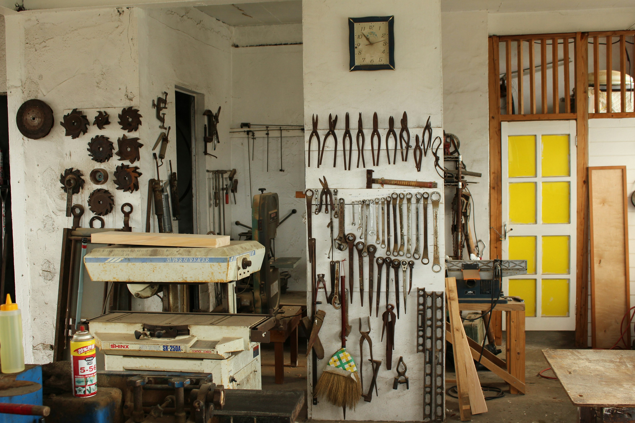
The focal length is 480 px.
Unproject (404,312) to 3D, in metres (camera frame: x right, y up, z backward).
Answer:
(0.56, -0.65, -3.07)

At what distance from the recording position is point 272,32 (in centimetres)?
537

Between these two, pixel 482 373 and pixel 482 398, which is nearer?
pixel 482 398

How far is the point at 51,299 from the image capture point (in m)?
3.76

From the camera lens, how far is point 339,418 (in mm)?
3100

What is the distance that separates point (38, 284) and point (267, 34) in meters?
3.44

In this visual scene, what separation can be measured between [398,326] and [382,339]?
13 centimetres

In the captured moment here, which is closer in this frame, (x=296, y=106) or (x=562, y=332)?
(x=562, y=332)

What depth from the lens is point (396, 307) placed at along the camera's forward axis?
3.07m

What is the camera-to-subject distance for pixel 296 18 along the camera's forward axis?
5164mm

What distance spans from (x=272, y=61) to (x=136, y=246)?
354 centimetres

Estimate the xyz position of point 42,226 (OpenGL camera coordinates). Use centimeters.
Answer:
(-216, -12, -376)

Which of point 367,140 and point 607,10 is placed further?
point 607,10

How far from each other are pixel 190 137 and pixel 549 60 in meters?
3.58

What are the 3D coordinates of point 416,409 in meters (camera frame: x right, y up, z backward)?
(0.64, -1.27, -3.07)

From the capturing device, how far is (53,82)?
3682 mm

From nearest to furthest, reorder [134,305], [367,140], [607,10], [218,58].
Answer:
1. [367,140]
2. [134,305]
3. [607,10]
4. [218,58]

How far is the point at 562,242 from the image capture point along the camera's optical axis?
14.6 feet

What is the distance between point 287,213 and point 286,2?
2.21 m

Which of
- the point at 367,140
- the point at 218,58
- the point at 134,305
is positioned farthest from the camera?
the point at 218,58

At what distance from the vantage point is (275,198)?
3.97 metres

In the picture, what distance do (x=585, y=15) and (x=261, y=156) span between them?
11.3ft

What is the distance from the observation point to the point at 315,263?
3.10 metres
